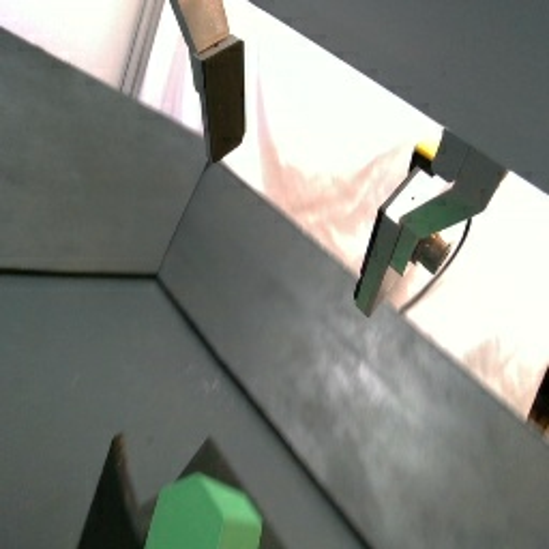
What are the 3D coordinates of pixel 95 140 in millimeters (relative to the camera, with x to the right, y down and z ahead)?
(-231, -137, 446)

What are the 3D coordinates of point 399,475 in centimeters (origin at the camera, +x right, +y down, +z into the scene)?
(14.2, 16.0, 35.9)

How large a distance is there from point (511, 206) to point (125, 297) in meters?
0.518

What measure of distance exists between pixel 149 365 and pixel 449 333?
1.287 feet

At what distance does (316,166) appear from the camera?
2.036ft

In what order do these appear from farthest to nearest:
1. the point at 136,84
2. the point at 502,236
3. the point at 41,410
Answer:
the point at 136,84
the point at 502,236
the point at 41,410

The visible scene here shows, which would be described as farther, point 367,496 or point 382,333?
point 382,333

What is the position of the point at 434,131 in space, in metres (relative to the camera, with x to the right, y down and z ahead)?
(0.257, -0.168, 0.516)

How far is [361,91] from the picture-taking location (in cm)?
58.6

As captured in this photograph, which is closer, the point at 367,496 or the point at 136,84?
the point at 367,496

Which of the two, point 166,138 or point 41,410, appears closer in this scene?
point 41,410

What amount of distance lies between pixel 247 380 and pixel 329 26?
1.211 feet

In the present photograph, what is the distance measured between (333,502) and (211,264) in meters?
0.292

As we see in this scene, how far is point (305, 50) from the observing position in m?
0.653

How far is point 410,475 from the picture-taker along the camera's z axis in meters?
0.358

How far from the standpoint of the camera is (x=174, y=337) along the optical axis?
0.433 metres

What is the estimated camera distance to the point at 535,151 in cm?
6.2

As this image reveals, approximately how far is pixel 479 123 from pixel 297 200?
0.577 m

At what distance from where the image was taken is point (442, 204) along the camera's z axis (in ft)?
0.311

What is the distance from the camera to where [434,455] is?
14.38 inches

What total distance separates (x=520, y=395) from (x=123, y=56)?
3.256 feet

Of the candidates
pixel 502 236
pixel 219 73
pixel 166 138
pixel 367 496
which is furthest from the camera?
pixel 166 138

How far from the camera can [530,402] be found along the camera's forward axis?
0.385 metres
